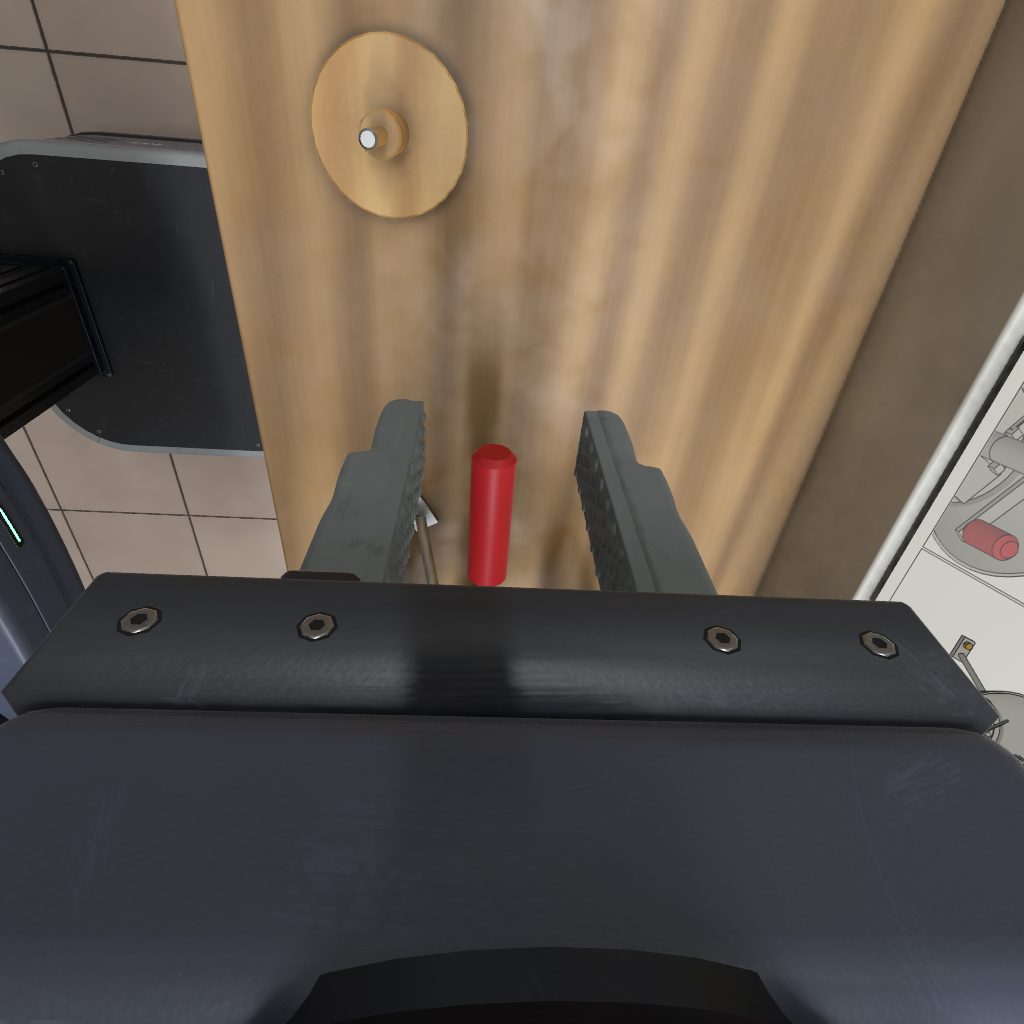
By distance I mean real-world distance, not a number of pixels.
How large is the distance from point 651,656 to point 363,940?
4.1 cm

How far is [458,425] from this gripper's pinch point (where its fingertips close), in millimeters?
246

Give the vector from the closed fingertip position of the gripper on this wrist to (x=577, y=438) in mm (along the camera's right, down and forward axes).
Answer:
(49, -31, 248)

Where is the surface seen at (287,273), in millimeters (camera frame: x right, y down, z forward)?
(-132, -140, 343)

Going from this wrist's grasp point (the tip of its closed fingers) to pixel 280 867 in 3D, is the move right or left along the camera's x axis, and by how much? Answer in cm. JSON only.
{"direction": "left", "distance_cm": 1.6}

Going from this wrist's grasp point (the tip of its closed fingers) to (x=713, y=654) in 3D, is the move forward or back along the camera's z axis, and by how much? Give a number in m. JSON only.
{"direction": "back", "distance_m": 0.091}

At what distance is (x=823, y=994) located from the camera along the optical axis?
4.5 cm

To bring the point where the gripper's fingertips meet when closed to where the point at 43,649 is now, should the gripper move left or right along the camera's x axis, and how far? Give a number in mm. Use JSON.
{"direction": "left", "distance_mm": 50}

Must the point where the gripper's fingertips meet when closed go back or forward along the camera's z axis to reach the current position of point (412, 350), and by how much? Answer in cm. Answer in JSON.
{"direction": "forward", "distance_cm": 20.9}

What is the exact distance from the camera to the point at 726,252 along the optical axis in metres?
0.342

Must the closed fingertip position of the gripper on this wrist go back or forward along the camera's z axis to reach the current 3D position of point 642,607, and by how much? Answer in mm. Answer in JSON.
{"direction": "back", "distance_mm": 85}

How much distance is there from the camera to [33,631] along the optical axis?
17.18 inches

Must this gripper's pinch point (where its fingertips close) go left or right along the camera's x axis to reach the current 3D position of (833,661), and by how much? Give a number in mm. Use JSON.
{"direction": "right", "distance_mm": 43}

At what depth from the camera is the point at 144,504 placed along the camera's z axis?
1.411m

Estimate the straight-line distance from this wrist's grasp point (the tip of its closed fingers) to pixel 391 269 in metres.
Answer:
0.228

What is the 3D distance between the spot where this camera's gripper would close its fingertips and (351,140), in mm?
232

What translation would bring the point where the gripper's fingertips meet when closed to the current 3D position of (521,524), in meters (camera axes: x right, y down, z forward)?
(0.010, 0.031, 0.291)

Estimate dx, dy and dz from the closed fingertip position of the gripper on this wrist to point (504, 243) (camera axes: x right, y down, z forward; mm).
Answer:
(-2, -134, 174)

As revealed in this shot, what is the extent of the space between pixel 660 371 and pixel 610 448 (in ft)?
0.872

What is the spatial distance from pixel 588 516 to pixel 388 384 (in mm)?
273
